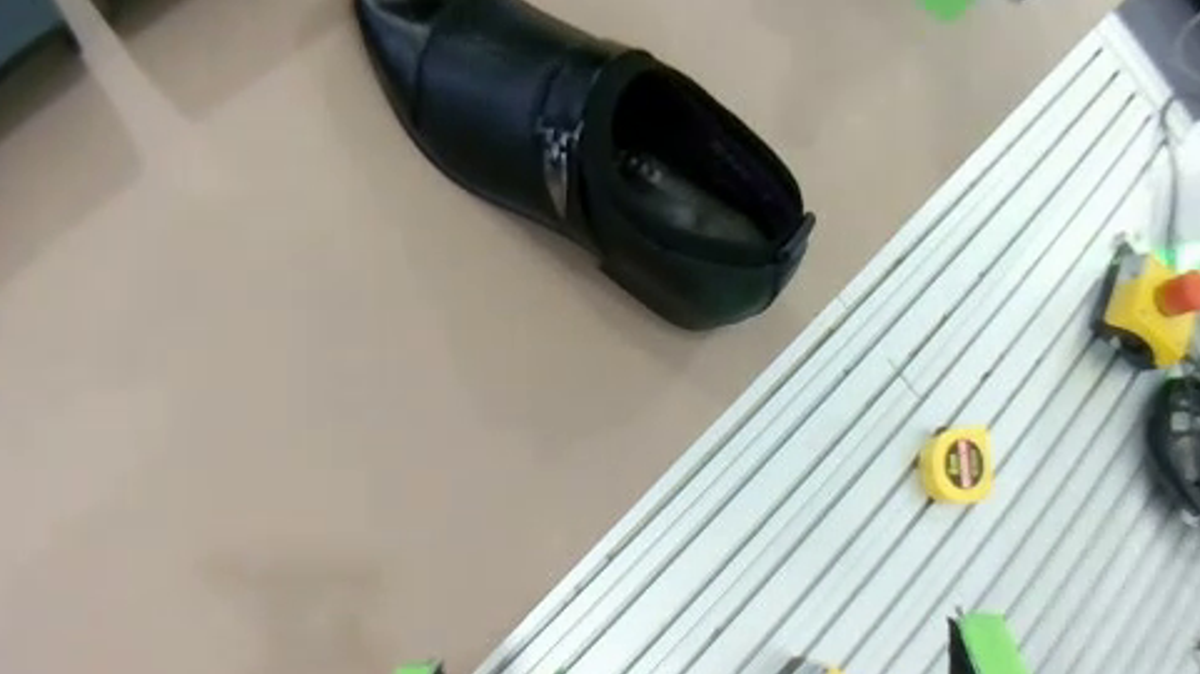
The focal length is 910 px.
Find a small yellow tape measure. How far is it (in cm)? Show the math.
Pixel: (959, 468)
Opposite edges: (955, 425), (955, 503)
Apparent size = 503 - 425 = 78 px
Physical size ≈ 5.9 cm
Depth = focal length × physical size / apparent size = 910 × 5.9 / 78 = 68.8 cm
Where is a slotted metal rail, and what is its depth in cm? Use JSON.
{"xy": [886, 365], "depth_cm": 68.5}
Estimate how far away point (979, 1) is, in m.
0.60
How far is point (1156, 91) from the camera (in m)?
0.86
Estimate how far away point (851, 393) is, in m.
0.67
